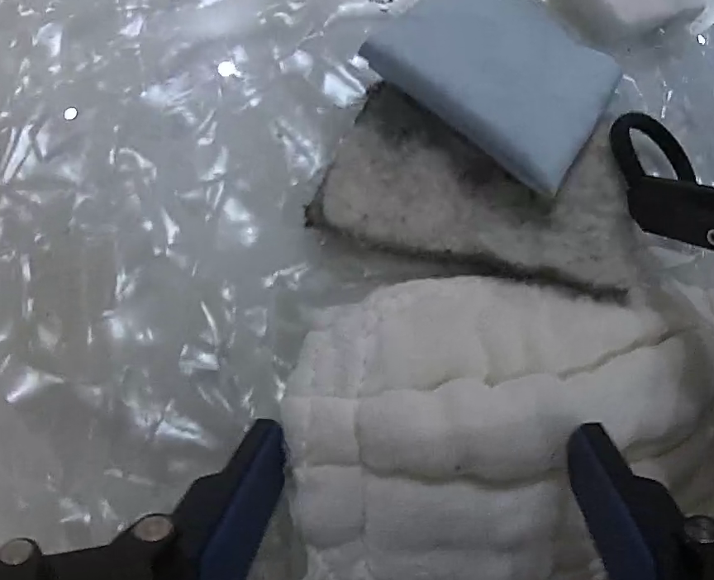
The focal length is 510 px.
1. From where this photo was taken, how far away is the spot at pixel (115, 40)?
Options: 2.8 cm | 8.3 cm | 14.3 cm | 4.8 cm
14.3 cm
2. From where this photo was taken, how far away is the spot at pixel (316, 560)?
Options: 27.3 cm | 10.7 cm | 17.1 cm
10.7 cm
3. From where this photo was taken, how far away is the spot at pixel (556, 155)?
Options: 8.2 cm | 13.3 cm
13.3 cm
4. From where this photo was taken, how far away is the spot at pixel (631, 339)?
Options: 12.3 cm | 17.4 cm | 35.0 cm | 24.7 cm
12.3 cm
